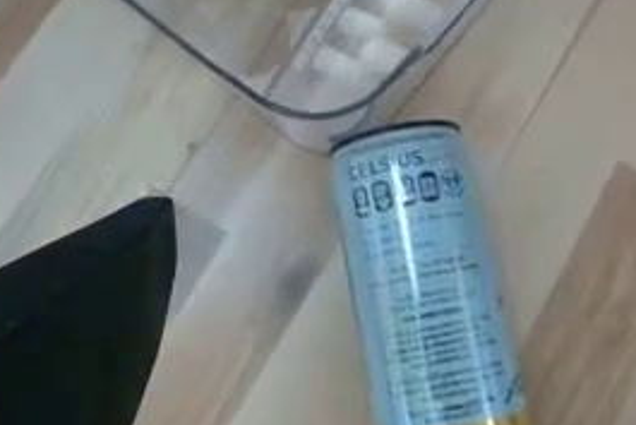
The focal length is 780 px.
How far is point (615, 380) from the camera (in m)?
0.32
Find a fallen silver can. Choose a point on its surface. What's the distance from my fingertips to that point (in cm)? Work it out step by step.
Where the fingertips would meet: pixel (427, 237), depth ~ 11.0 cm
Fallen silver can: pixel (426, 310), depth ~ 28.4 cm
Forward = object depth - fingertip depth = 28.4 - 11.0 = 17.4 cm
Right of the fingertips ~ 1.6 cm
Down from the fingertips ~ 5.7 cm
Straight-line distance = sqrt(forward**2 + right**2 + down**2) = sqrt(17.4**2 + 1.6**2 + 5.7**2) = 18.4 cm
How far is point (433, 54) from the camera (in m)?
0.36
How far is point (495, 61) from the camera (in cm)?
36.1
